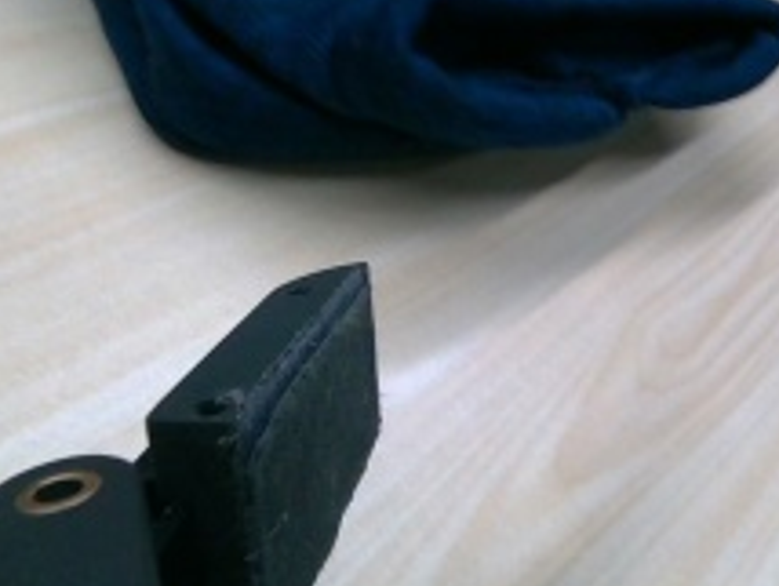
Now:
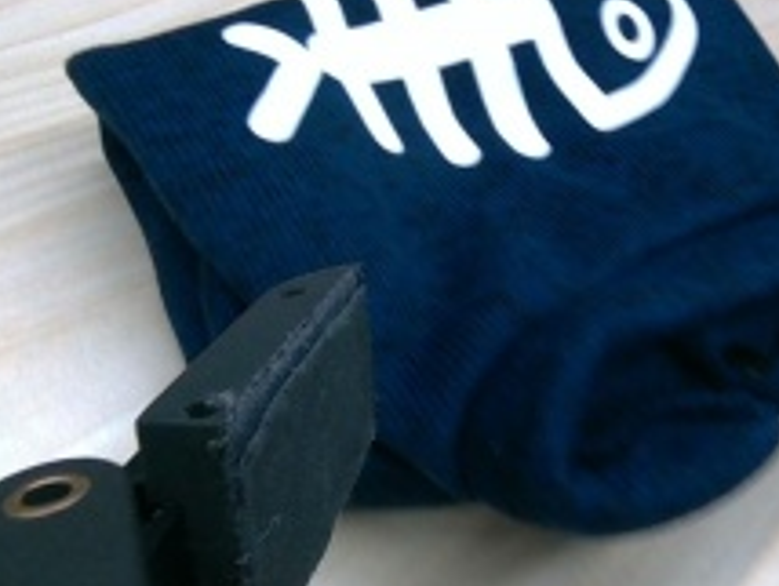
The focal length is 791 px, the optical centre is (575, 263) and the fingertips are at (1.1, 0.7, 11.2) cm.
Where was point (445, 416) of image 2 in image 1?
[322, 39]
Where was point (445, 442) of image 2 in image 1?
[322, 56]
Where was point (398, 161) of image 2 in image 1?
out of view
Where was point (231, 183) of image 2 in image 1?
out of view
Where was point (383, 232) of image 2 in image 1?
out of view
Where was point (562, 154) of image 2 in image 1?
out of view
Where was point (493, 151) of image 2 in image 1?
out of view
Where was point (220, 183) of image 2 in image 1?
out of view
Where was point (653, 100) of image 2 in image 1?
out of view
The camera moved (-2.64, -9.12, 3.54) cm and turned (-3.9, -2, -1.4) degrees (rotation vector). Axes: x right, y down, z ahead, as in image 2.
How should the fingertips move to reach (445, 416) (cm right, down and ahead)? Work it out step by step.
Match in image 1: (322, 39)
Lens distortion: small
Without the rotation = (322, 39) rotated by (3.9, 2, 1.4) degrees = (353, -24)
Disparity in y = -24 - 416 = -440 px
Pixels from centre = -24 - 263 = -287 px
Depth = (focal length * move down - pixels from centre * move ahead) / disparity = (791 * (-9.12) - (-287) * 3.54) / (-440) = (-7213.92 - (-1015.98)) / (-440) = -6197.94 / (-440) = 14.1 cm
Right of the camera = (x - centre x) * depth / focal length = (445 - 575) * 14.1 / 791 = -2.3 cm
Down from the camera = (y - centre y) * depth / focal length = (416 - 263) * 14.1 / 791 = 2.7 cm
From the fingertips = (right, down, depth) - fingertips = (-2.3, 2.7, 14.1) - (1.1, 0.7, 11.2) = (-3.4, 2.0, 2.9) cm
Is that point where the fingertips would close? no
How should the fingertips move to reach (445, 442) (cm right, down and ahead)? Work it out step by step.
Match in image 1: (322, 56)
Lens distortion: small
Without the rotation = (322, 56) rotated by (3.9, 2, 1.4) degrees = (353, -6)
Disparity in y = -6 - 442 = -448 px
Pixels from centre = -6 - 263 = -269 px
Depth = (focal length * move down - pixels from centre * move ahead) / disparity = (791 * (-9.12) - (-269) * 3.54) / (-448) = (-7213.92 - (-952.26)) / (-448) = -6261.66 / (-448) = 14.0 cm
Right of the camera = (x - centre x) * depth / focal length = (445 - 575) * 14.0 / 791 = -2.3 cm
Down from the camera = (y - centre y) * depth / focal length = (442 - 263) * 14.0 / 791 = 3.2 cm
From the fingertips = (right, down, depth) - fingertips = (-2.3, 3.2, 14.0) - (1.1, 0.7, 11.2) = (-3.4, 2.5, 2.8) cm
Is that point where the fingertips would close? no
